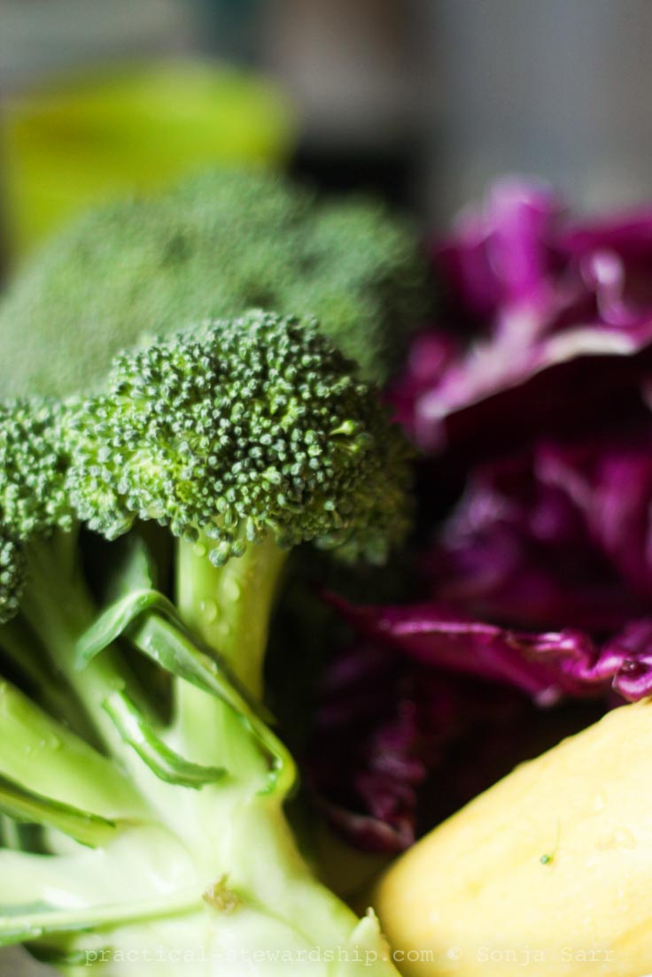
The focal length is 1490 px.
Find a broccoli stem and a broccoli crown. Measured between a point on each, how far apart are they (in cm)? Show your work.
Broccoli stem: pixel (232, 636), depth ≈ 28.0 cm
Broccoli crown: pixel (243, 443), depth ≈ 25.9 cm
Offset across the image ≈ 3.6 cm
Depth offset = 28.0 - 25.9 = 2.1 cm
Straight-line distance = √(offset across the image² + depth offset²) = √(3.6² + 2.1²) = 4.2 cm
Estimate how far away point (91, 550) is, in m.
0.289
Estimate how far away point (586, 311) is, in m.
0.356
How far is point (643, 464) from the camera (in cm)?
34.0
